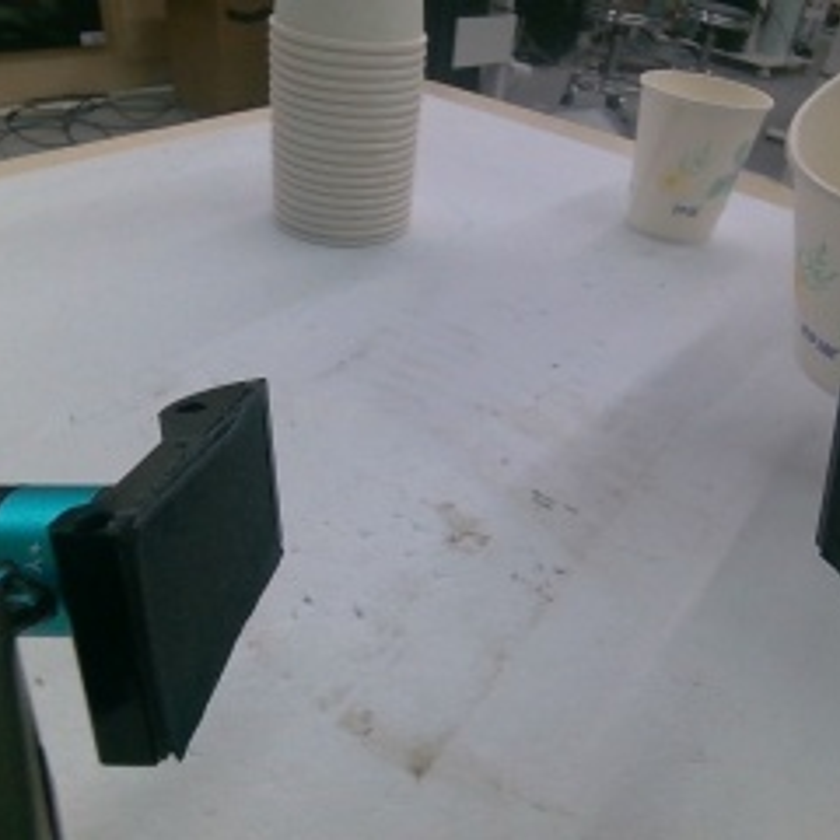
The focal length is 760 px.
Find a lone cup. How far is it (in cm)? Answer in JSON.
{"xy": [691, 148], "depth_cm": 40.6}
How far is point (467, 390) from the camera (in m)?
0.292
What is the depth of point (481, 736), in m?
0.178
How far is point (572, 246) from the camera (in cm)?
41.9
